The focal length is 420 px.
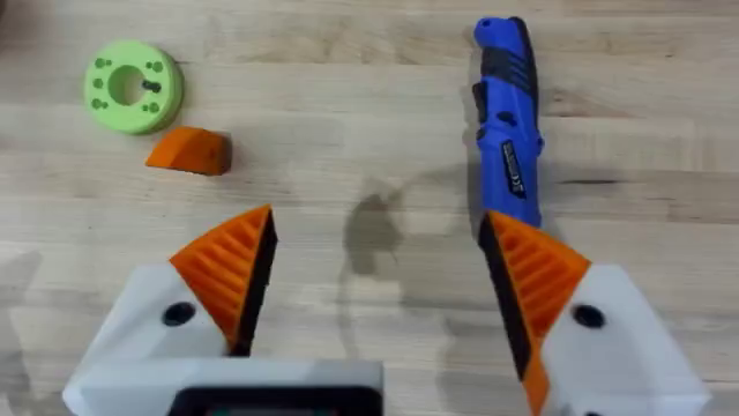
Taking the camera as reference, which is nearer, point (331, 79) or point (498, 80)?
point (498, 80)

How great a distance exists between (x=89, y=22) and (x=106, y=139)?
11.8cm

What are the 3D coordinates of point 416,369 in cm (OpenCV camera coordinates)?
(3.9, 15.6, 39.4)

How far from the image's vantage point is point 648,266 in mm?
378

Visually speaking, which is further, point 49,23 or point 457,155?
point 49,23

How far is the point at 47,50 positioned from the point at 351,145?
322 millimetres

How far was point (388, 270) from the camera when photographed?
15.58 inches

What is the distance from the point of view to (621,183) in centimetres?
38.0

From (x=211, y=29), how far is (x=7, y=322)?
359 mm

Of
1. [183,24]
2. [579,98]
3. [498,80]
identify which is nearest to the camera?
[498,80]

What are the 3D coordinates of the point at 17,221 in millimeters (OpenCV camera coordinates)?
(-359, 20, 425)

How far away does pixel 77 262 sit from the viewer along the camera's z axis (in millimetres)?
419

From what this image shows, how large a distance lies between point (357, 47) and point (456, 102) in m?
0.11

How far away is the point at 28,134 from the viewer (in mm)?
424

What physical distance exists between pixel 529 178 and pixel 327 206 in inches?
7.15

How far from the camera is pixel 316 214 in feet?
1.32

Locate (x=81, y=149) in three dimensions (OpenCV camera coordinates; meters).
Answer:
(-0.292, -0.052, 0.420)

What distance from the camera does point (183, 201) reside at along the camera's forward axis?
41.1 cm

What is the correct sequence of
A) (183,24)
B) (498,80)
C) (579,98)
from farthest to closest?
(183,24), (579,98), (498,80)

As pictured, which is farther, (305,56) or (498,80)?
(305,56)

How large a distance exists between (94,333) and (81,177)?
0.16m

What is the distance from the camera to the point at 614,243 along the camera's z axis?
38.0cm

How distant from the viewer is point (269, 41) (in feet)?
1.33
